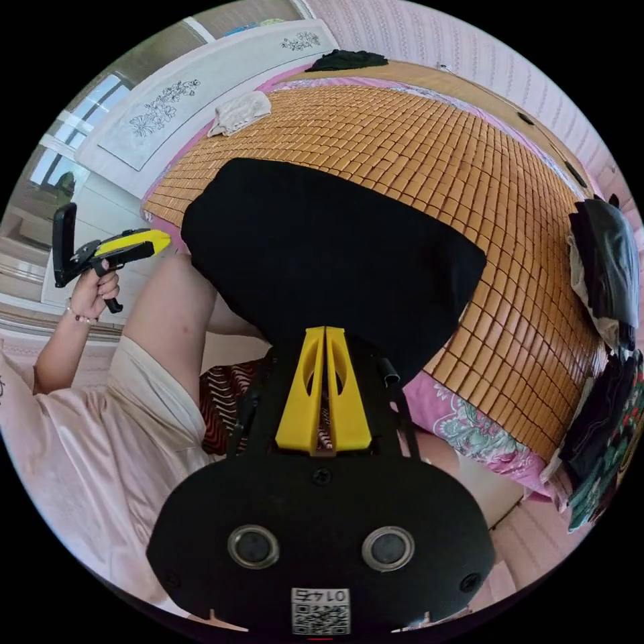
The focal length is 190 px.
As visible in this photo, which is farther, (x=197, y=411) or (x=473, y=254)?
(x=197, y=411)

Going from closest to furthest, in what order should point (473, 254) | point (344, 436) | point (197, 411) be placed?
point (344, 436) < point (473, 254) < point (197, 411)

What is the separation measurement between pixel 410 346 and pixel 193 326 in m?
0.40

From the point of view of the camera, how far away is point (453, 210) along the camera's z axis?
238mm

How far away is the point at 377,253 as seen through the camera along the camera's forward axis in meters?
0.25

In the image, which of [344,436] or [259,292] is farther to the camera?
[259,292]

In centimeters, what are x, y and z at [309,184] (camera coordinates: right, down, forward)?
(-2.3, -24.7, 26.8)

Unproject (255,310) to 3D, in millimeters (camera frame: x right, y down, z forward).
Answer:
(-108, -29, 292)

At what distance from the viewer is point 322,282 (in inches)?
10.41

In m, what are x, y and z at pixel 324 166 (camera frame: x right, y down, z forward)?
(0.003, -0.325, 0.294)

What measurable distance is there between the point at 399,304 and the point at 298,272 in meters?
0.15

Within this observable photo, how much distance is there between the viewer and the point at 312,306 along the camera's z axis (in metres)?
0.27

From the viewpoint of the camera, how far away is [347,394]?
2.94 inches

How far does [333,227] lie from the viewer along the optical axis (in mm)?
263

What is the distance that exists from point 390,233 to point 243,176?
1.018 feet

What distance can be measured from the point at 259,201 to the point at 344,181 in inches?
6.03

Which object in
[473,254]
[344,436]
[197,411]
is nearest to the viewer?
[344,436]

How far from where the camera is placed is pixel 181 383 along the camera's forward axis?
0.27 m

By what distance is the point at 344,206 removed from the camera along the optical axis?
25.7 cm

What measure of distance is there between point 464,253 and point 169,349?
1.650ft

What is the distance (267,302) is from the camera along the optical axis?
284mm

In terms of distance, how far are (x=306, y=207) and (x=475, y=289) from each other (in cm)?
29.0
